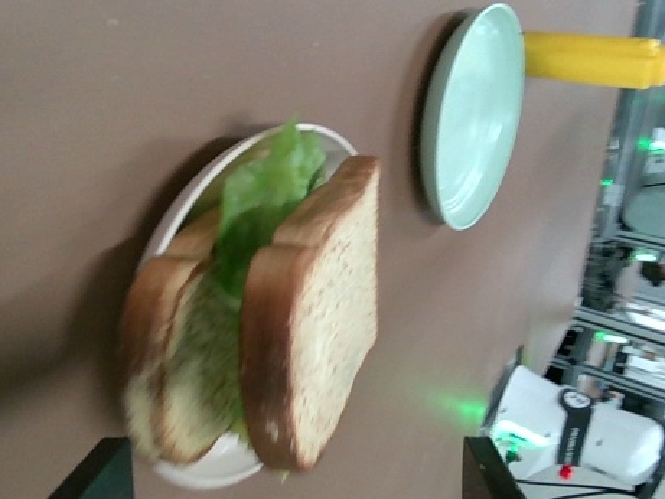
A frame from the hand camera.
For the fingers to point right at the blue plate at pixel (x=472, y=107), the wrist-cam view says move up.
Aligning the claw with the bread slice at pixel (x=309, y=309) in the tool frame takes 0.0 inches right and 1.2 inches up.
Laterally, the blue plate at pixel (x=472, y=107) lies away from the gripper tips by 5.5 inches right.
